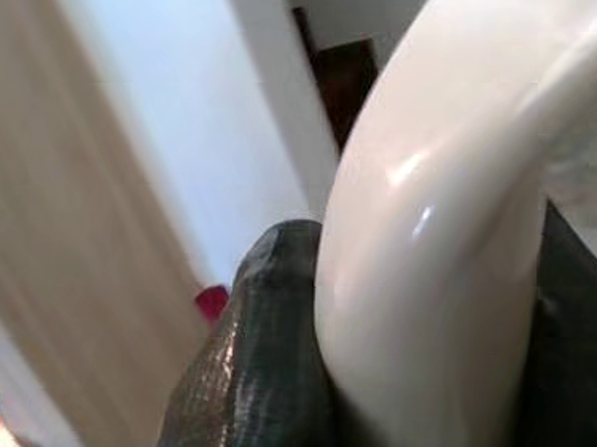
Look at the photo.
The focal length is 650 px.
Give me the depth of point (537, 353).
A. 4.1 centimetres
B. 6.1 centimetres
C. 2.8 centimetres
B. 6.1 centimetres
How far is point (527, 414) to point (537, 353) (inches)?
0.2 inches
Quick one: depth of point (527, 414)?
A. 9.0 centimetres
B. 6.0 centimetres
B. 6.0 centimetres
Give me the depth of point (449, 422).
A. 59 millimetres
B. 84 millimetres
A. 59 millimetres
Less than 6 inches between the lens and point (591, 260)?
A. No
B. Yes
B. Yes
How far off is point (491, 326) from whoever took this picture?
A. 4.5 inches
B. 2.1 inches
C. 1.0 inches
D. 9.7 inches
B. 2.1 inches
